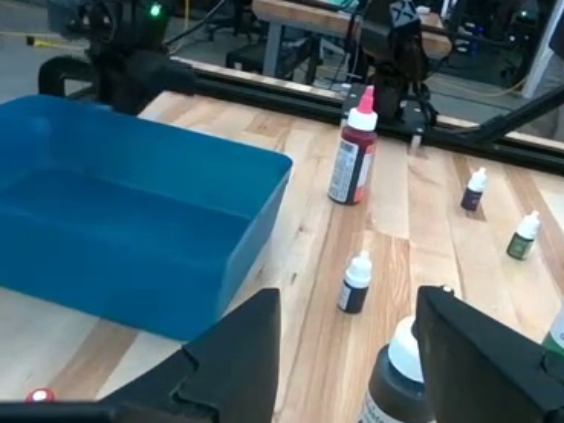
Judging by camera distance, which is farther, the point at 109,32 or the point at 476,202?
the point at 476,202

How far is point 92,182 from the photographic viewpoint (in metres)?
0.475

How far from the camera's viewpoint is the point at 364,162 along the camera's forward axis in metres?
0.501

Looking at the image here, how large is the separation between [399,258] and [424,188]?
0.583ft

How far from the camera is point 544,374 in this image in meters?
0.063

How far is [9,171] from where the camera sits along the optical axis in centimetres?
45.6

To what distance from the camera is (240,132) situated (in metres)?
0.658

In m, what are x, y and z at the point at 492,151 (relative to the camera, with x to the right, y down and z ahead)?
(0.313, -0.088, 0.720)

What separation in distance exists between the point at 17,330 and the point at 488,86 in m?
3.652

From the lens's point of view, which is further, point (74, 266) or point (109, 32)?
point (109, 32)

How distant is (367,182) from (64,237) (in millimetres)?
369

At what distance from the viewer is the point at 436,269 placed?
0.435 metres

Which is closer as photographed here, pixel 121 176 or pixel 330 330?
pixel 330 330

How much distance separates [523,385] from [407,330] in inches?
5.99

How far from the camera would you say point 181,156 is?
0.455 meters

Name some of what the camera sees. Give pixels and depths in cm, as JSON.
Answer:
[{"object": "table", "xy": [320, 283], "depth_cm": 39.1}, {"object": "dark bottle", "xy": [384, 414], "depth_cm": 21.5}]

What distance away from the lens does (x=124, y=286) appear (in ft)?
0.983

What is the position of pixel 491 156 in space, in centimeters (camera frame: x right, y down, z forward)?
(31.1, -8.2, 72.1)
